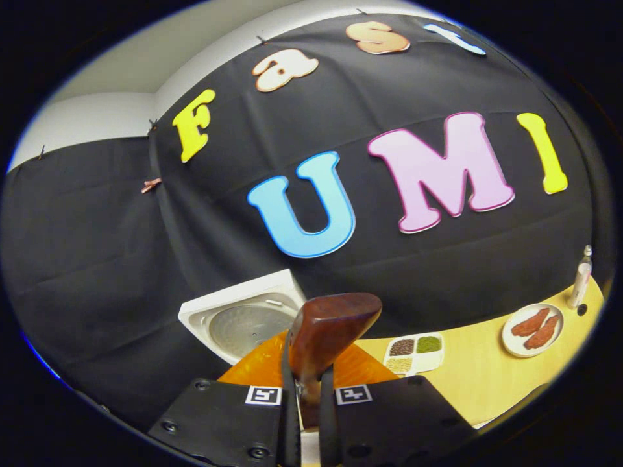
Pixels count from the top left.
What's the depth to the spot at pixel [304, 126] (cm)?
Around 53.3 cm.

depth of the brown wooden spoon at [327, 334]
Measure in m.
Around 0.066 m.

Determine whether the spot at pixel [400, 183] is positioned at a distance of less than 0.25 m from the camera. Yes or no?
No.

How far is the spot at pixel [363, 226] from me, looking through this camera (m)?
Around 0.553 m.

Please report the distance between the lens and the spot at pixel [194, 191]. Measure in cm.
Around 72.5 cm.

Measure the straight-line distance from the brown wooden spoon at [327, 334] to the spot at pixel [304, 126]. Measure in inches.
Around 24.0 in.

